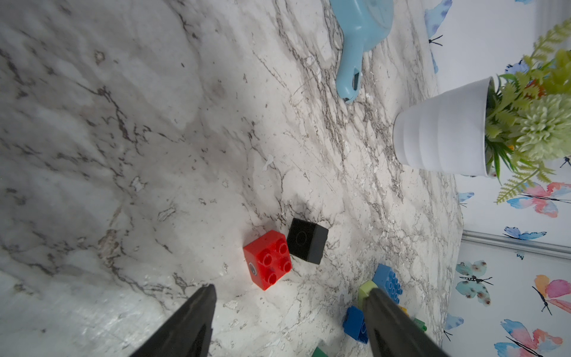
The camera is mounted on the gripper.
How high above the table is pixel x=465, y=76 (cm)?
5.4 cm
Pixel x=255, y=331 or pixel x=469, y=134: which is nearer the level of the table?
pixel x=255, y=331
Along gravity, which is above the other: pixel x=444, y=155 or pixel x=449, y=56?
pixel x=444, y=155
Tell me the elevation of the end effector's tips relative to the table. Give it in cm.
8.1 cm
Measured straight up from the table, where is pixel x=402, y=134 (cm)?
1.8 cm
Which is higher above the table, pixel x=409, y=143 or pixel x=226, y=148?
pixel x=409, y=143
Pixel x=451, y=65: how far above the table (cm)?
3.4 cm
